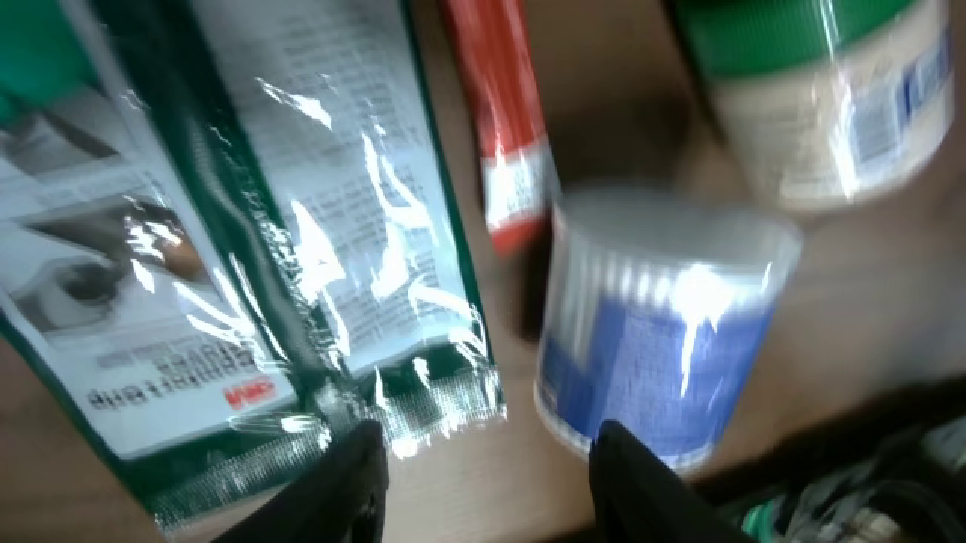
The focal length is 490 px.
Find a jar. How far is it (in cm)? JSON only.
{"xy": [672, 270], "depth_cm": 13.9}
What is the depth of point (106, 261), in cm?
13.1
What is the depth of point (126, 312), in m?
0.14
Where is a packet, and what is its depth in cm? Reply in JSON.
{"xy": [239, 294], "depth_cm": 14.8}
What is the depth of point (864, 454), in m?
0.36
